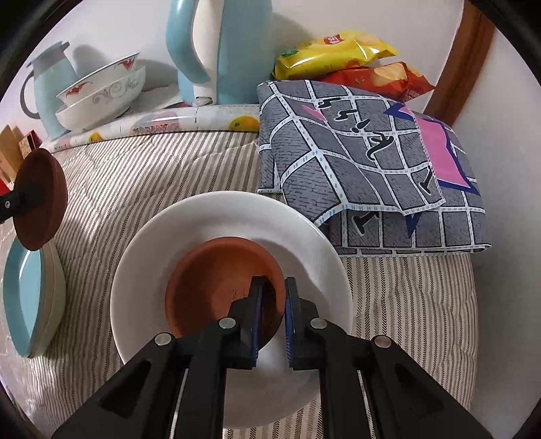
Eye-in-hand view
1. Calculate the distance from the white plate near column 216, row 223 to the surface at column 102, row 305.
0.136 m
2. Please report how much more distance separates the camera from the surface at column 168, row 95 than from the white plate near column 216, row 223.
0.169 m
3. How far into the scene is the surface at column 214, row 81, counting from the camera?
0.198 m
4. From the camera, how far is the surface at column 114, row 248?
0.152 m
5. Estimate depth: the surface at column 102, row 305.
0.127 m
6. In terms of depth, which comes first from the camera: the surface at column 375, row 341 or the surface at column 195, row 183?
the surface at column 375, row 341
